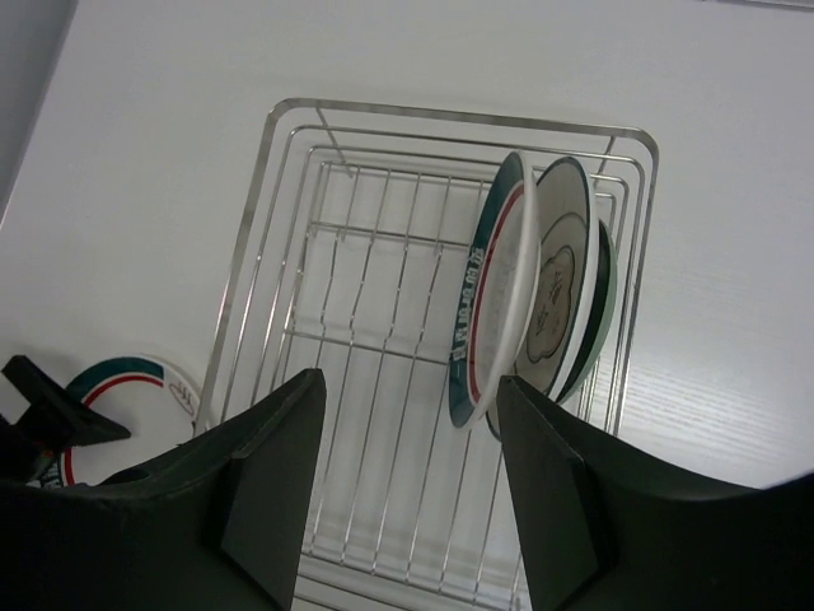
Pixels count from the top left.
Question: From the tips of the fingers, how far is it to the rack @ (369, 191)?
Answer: about 38.4 centimeters

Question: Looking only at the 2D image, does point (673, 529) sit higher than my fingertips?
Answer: no

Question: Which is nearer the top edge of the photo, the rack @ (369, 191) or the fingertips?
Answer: the rack @ (369, 191)

